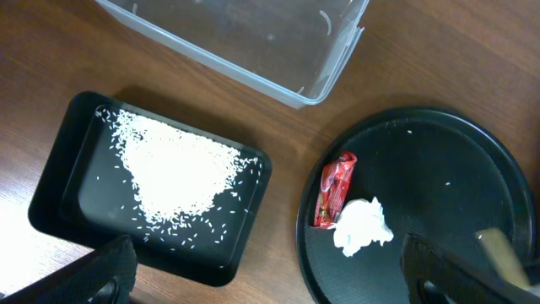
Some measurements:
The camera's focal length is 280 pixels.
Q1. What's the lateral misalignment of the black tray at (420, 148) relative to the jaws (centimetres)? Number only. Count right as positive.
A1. 23

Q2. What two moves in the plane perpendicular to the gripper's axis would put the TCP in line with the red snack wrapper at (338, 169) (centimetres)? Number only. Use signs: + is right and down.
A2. (9, 11)

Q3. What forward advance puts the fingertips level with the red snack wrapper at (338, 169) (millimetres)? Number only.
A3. 252

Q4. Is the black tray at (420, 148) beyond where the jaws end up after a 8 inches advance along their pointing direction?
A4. yes

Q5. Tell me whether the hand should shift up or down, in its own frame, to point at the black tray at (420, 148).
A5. down

